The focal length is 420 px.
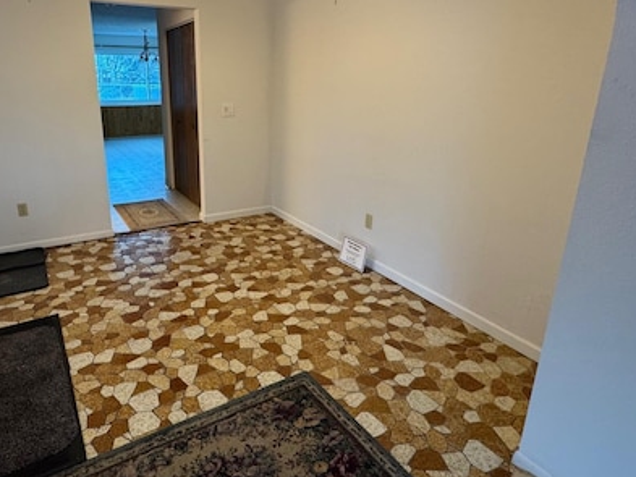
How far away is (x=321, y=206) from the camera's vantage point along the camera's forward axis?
3826 millimetres

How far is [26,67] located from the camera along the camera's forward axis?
2856 mm

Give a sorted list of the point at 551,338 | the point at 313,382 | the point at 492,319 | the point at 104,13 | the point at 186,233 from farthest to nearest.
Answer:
1. the point at 104,13
2. the point at 186,233
3. the point at 492,319
4. the point at 313,382
5. the point at 551,338

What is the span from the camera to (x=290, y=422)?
192cm

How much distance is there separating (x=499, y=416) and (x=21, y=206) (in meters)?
3.63

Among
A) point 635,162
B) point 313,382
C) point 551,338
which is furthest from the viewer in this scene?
point 313,382

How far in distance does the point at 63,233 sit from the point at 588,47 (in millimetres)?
3853

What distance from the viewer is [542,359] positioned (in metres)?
1.69

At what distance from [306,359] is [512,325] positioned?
1161 mm

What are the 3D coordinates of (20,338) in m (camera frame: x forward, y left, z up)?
(2.25, 1.73, -0.58)

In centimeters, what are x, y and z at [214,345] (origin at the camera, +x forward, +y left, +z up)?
(236, 61, -59)

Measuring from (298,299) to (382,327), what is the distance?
570 millimetres

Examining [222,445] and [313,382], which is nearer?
[222,445]

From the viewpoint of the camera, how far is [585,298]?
1.52 metres

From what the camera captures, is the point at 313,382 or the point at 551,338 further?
the point at 313,382

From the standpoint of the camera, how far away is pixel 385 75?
2.88 m

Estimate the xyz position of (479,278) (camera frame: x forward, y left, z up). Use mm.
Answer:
(2662, -911, -213)

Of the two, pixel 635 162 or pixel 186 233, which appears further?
pixel 186 233

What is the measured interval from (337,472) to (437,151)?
1858mm

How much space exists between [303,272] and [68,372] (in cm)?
173

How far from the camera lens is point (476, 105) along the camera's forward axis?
2.42 meters

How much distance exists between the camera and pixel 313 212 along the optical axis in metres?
3.96

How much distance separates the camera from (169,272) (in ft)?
10.2
